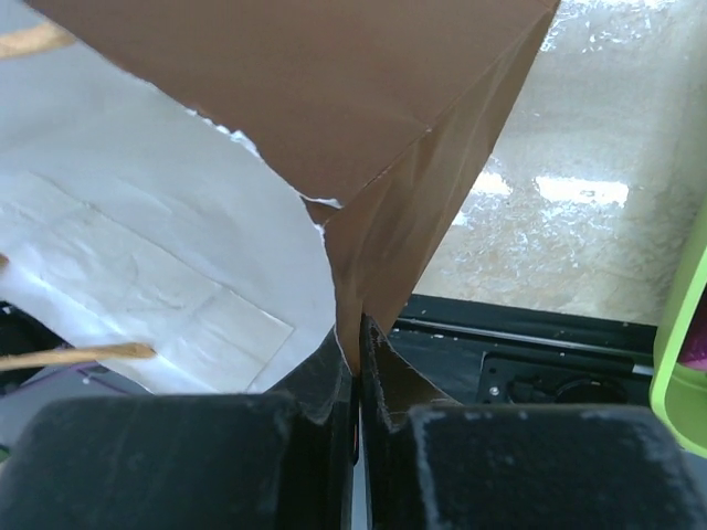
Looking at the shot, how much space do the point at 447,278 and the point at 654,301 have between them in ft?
0.572

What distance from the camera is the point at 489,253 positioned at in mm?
384

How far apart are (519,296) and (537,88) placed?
0.576 feet

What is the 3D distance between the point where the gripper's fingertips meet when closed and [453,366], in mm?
317

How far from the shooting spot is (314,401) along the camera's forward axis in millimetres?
75

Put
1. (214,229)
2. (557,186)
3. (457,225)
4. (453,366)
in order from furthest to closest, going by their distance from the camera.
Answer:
(453,366), (457,225), (557,186), (214,229)

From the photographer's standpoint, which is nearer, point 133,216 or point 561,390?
point 133,216

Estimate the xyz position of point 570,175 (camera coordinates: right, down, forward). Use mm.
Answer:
(163, -76, 339)

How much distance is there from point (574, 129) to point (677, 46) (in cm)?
7.7

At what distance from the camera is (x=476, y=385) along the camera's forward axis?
17.18 inches

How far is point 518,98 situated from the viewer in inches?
12.78

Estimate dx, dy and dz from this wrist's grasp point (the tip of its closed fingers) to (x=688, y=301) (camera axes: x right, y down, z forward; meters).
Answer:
(0.213, 0.002, 0.129)

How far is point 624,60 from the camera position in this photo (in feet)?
0.978

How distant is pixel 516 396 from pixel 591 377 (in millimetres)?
429

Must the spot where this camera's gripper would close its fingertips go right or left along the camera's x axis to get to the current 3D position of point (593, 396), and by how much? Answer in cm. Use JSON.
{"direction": "right", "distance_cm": 2.0}

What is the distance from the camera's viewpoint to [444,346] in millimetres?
435

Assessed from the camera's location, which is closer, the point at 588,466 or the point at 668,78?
the point at 588,466

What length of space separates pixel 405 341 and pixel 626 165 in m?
0.248

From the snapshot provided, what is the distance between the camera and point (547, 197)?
35.1 centimetres

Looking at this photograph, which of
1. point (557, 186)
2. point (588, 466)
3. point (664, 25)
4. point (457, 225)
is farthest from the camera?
point (457, 225)

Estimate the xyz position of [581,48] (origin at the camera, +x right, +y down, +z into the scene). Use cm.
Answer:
(15.4, -15.7, 30.1)

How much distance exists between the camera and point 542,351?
1.350 feet

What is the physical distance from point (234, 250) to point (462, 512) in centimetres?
20.0

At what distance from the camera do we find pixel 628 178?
32.9cm

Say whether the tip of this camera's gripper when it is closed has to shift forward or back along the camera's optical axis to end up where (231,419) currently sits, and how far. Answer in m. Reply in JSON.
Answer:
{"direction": "back", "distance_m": 0.117}

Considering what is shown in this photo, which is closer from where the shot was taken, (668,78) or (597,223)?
(668,78)

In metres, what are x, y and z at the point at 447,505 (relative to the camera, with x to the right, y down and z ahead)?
(0.006, 0.016, 0.030)
